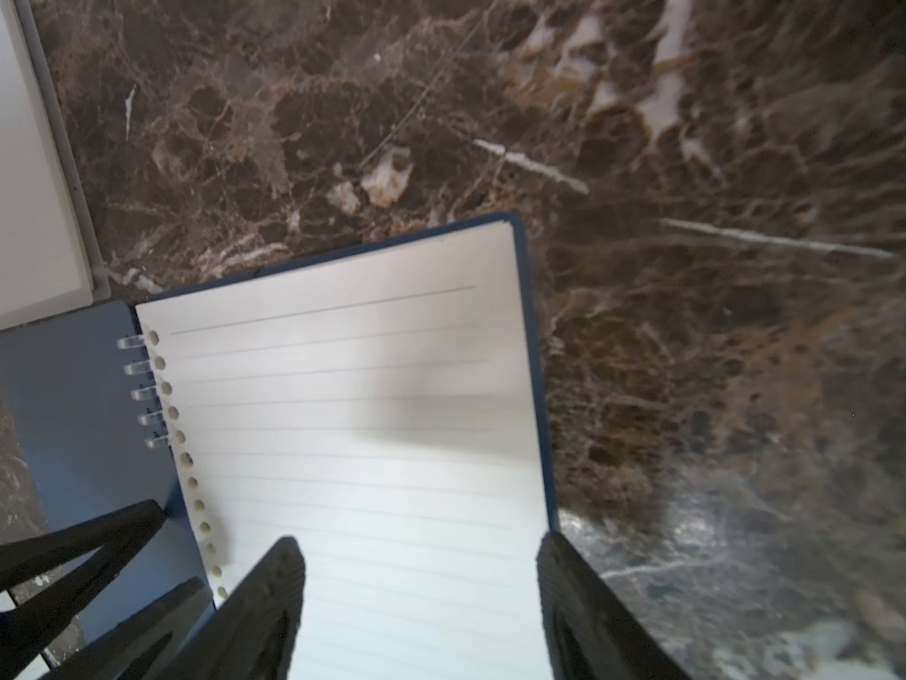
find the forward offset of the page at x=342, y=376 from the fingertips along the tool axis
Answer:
4.3 cm
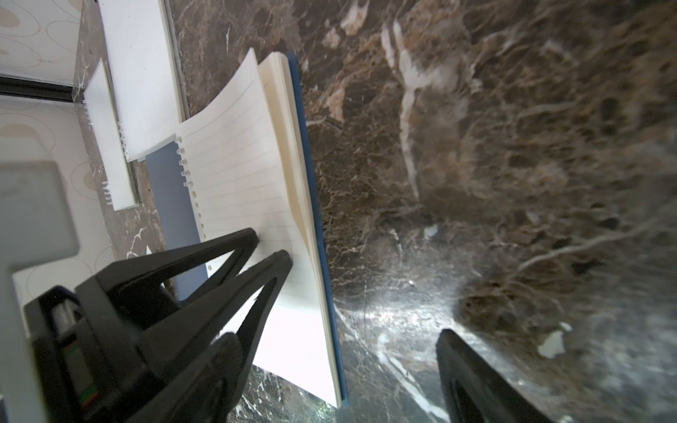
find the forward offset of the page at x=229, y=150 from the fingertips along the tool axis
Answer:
12.2 cm
